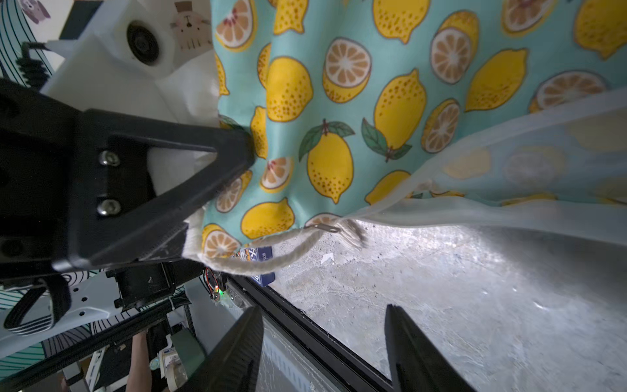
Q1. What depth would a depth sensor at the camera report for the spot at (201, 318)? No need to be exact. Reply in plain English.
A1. Estimated at 0.63 m.

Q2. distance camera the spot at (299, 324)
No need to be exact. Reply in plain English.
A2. The spot at (299, 324) sits about 0.27 m away.

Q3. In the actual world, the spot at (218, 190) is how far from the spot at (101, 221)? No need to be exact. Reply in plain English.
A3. About 0.05 m apart.

